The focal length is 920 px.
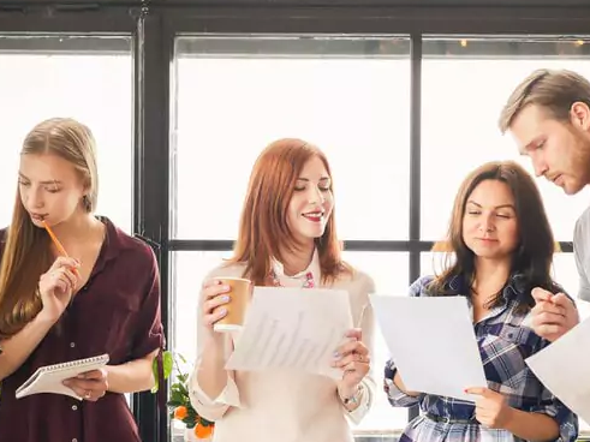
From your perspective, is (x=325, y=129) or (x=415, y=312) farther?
(x=325, y=129)

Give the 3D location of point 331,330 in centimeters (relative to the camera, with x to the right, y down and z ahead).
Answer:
(7, 22, 187)

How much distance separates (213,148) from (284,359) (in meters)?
1.07

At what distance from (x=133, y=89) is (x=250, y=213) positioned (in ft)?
2.70

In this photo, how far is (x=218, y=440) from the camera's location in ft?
6.87

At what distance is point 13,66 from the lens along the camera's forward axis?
279 cm

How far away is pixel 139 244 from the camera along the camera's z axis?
2.16 metres

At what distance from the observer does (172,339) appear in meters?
2.74

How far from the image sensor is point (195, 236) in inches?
109

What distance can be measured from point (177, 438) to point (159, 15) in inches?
50.1

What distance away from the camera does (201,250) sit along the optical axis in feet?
9.01

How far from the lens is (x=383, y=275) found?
277 cm

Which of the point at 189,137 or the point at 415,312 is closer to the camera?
the point at 415,312

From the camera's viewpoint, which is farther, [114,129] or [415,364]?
[114,129]

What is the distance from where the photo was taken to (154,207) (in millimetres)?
2702

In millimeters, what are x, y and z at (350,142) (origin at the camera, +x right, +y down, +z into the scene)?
(167, -238, 2803)

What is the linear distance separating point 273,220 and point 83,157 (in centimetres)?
45

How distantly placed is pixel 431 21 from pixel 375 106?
11.8 inches

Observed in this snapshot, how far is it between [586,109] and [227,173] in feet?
3.91

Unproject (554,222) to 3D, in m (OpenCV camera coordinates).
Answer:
(0.79, 0.01, 2.81)

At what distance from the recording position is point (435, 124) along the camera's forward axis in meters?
2.81
